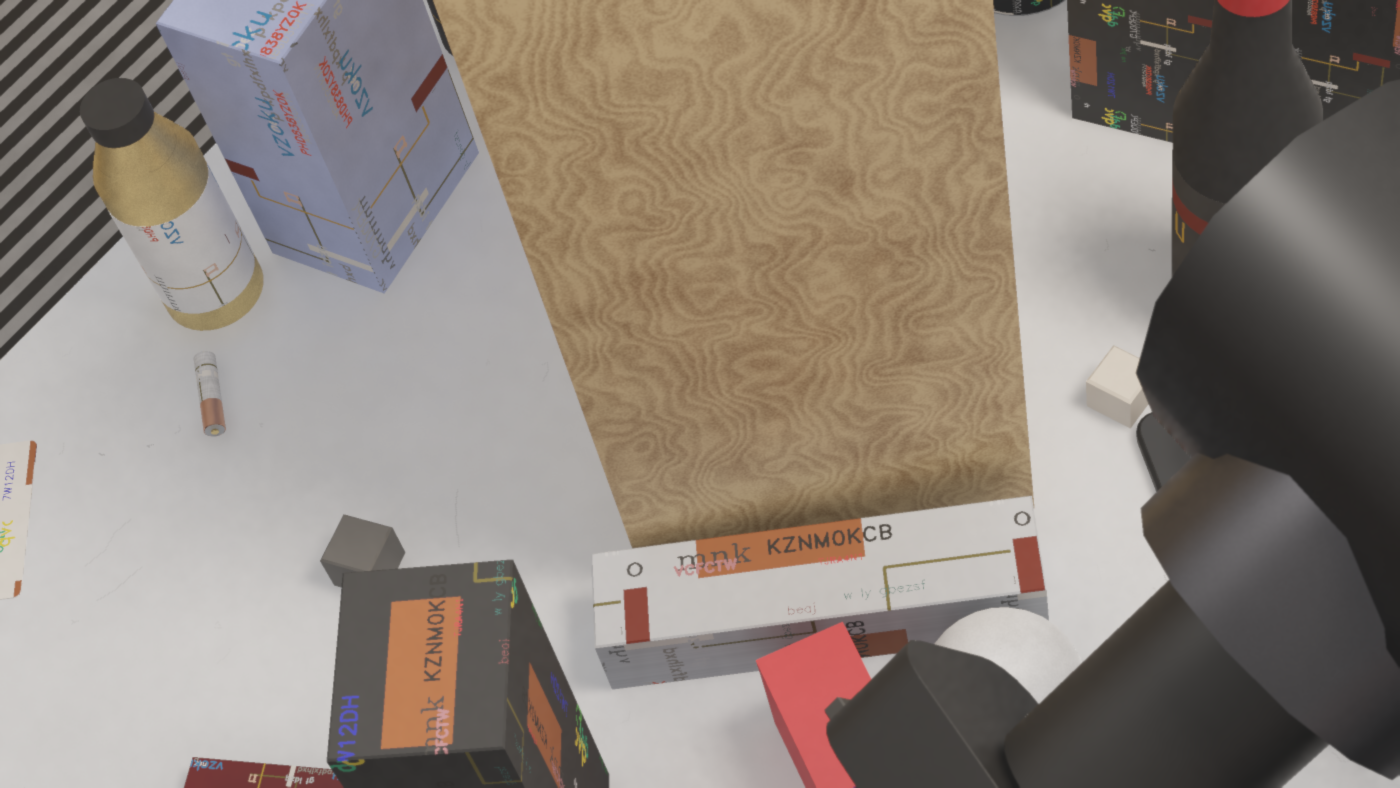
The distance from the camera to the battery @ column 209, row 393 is 45.9 inches.
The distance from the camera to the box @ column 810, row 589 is 40.3 inches.
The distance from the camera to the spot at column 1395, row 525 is 19.8 inches.
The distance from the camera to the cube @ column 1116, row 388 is 42.3 inches.
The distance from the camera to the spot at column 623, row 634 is 40.4 inches.
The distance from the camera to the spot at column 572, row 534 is 43.5 inches.
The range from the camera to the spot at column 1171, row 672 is 21.7 inches.
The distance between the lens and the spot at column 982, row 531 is 40.4 inches.
